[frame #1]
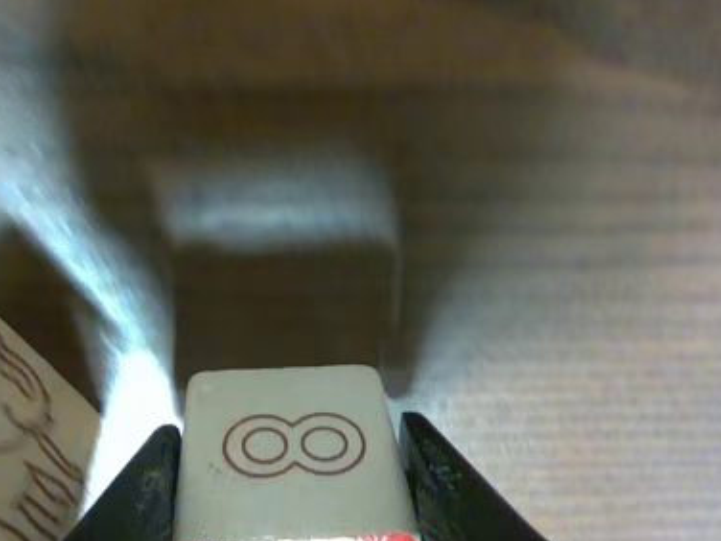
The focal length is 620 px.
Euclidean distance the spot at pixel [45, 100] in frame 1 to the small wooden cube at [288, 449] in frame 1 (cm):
5
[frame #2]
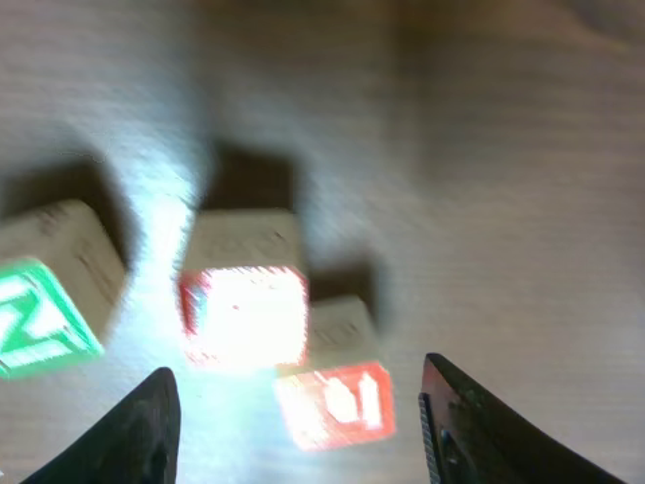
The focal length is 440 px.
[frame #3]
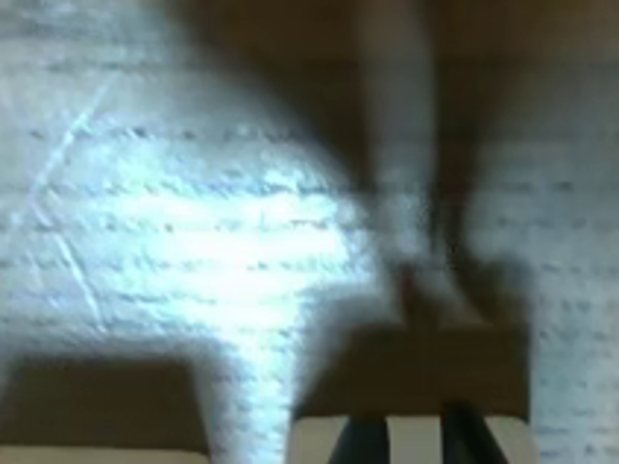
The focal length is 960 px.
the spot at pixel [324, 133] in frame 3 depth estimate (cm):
10
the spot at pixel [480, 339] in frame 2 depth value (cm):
16
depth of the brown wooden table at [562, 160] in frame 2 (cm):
13
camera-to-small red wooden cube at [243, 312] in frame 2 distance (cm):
10
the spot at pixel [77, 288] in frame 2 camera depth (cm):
10
